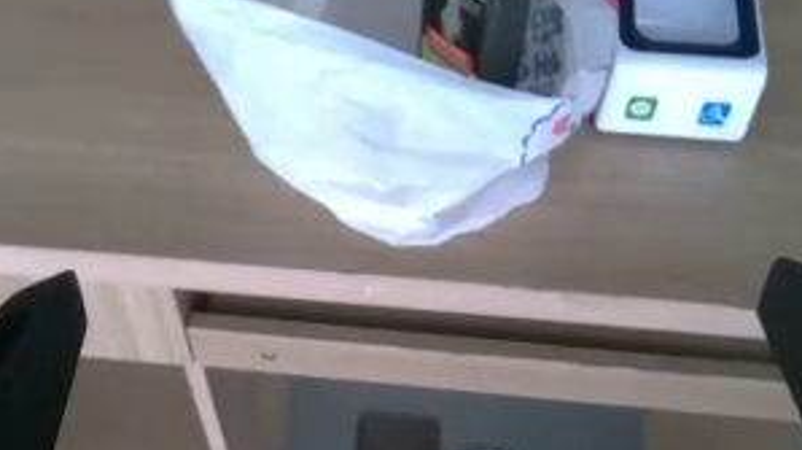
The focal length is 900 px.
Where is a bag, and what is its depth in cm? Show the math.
Location: (410, 144)
Edges: (189, 39), (614, 39)
Size in pixels = 614 − 189 = 425 px
Actual size ≈ 24.3 cm
Depth = focal length × actual size / size in pixels = 900 × 24.3 / 425 = 51.5 cm
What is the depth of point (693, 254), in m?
0.520
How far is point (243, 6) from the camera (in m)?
0.460
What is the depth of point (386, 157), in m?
0.481
